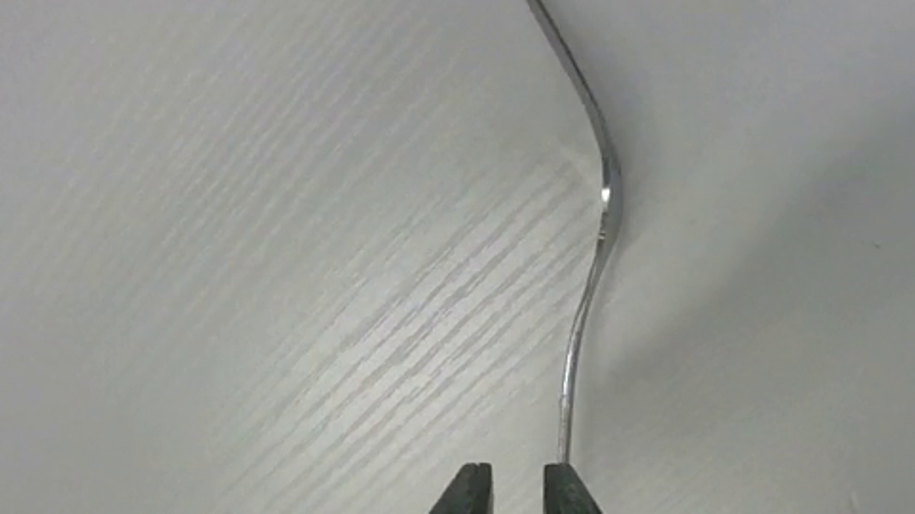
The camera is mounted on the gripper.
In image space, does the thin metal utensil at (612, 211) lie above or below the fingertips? above
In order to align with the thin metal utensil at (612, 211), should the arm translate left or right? right
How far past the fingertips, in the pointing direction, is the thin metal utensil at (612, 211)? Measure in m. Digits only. 0.077
